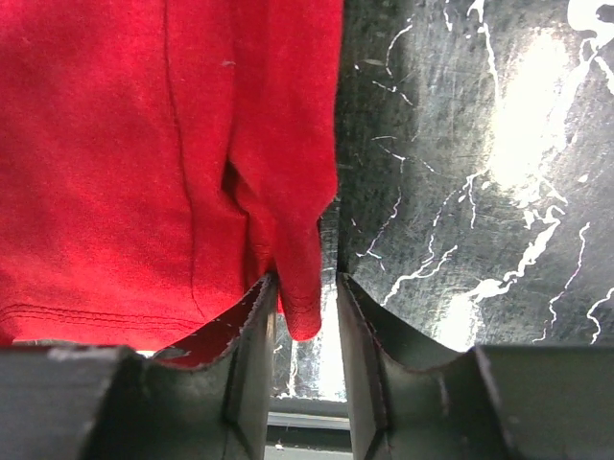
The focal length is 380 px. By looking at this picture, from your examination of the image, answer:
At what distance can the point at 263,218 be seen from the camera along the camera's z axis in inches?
4.97

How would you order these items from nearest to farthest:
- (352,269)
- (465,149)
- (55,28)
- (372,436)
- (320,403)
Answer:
(372,436), (55,28), (465,149), (352,269), (320,403)

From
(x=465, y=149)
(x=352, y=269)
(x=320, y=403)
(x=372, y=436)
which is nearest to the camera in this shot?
(x=372, y=436)

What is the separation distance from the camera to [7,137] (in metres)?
0.116

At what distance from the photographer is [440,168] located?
0.126 m

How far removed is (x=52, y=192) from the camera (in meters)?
0.126

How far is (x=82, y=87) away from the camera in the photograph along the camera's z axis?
10.7cm

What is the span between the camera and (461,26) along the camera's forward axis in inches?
4.10

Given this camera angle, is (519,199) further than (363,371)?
Yes

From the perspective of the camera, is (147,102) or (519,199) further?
(519,199)

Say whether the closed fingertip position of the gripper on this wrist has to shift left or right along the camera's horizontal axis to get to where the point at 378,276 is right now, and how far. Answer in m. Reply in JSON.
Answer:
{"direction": "right", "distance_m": 0.029}

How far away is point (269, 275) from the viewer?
14.0 cm

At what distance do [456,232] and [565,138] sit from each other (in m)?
0.045

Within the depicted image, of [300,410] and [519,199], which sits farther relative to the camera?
[300,410]

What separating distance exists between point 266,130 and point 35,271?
0.351ft

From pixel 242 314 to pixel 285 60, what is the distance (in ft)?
0.229

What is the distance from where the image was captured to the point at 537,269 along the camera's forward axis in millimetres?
144

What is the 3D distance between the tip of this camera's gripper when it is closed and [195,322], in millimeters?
50

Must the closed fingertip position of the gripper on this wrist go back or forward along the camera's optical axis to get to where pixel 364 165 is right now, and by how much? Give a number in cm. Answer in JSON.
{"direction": "back", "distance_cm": 2.3}

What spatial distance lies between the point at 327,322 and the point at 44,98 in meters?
0.128

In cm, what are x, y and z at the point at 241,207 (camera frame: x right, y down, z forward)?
(-2.3, -0.9, 12.7)

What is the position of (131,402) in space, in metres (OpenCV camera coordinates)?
(-0.017, 0.016, 0.035)

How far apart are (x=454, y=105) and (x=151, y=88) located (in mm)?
90

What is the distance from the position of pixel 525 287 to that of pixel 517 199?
4.1 cm

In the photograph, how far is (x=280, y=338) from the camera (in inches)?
6.71

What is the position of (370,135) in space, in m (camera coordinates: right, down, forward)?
(0.019, -0.032, 0.121)

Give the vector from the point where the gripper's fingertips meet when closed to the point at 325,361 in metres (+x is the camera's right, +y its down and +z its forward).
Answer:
(0.009, 0.041, 0.028)
